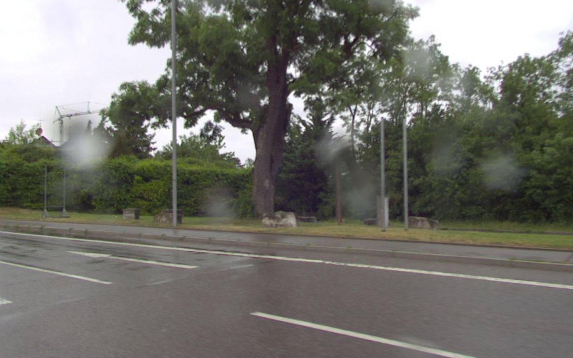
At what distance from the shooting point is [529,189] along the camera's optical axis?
77.2 feet

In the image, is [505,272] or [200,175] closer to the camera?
[505,272]

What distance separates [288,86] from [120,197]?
770 inches

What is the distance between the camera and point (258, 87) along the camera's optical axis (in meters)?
18.5

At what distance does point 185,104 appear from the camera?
63.1 ft

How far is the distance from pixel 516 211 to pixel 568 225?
8.91 ft

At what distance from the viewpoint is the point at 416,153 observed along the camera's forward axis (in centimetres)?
3275

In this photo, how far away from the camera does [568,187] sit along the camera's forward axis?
74.2 feet

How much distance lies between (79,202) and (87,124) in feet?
18.5

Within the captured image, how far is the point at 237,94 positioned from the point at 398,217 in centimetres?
1904

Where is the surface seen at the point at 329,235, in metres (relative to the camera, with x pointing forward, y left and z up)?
(12.49, -1.11, -1.43)

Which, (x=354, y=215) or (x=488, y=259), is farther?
(x=354, y=215)

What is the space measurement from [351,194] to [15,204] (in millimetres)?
24311

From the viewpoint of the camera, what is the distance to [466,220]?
29100 mm

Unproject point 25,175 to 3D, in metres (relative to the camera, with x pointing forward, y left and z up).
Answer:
(28.02, 15.67, 0.23)

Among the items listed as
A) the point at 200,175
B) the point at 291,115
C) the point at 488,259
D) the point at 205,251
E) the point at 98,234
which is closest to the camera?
the point at 488,259

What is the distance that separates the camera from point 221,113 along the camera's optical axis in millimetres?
20580

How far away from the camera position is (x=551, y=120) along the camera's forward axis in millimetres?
27563

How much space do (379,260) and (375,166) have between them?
28.4m

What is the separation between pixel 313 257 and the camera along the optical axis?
32.1 ft

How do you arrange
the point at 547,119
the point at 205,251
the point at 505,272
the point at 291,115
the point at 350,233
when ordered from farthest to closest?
the point at 547,119 > the point at 291,115 > the point at 350,233 > the point at 205,251 > the point at 505,272

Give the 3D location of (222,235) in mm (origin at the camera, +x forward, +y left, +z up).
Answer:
(14043, 1907, -1608)

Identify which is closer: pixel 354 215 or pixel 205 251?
pixel 205 251
